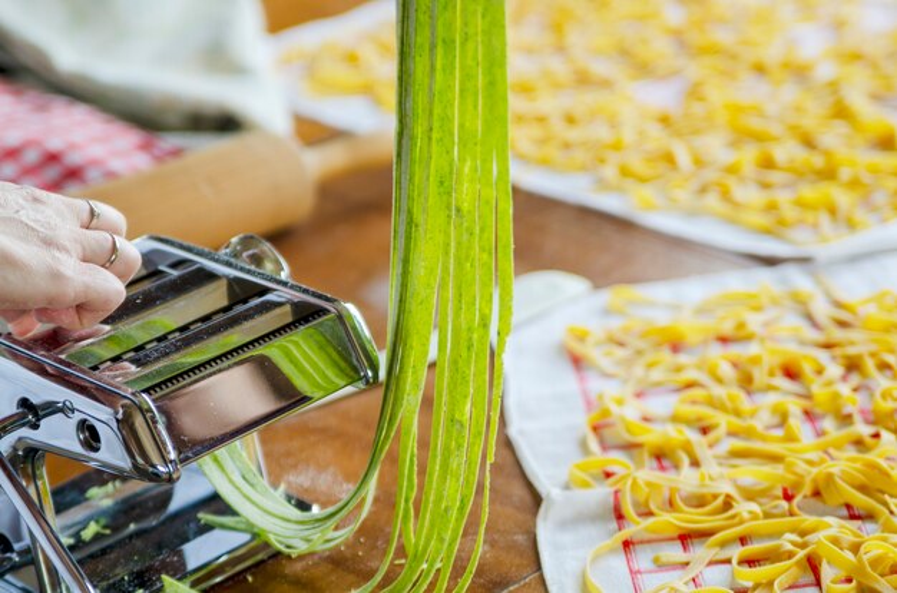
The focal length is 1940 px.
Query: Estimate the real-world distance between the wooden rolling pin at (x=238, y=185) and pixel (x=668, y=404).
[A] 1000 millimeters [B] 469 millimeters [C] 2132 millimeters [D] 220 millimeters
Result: [B]
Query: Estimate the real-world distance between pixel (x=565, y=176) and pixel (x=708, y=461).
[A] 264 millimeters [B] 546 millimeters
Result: [B]
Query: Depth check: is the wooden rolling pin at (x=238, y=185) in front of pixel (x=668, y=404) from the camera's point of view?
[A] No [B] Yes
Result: [A]
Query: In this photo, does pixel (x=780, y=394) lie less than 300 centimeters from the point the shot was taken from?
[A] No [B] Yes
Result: [B]
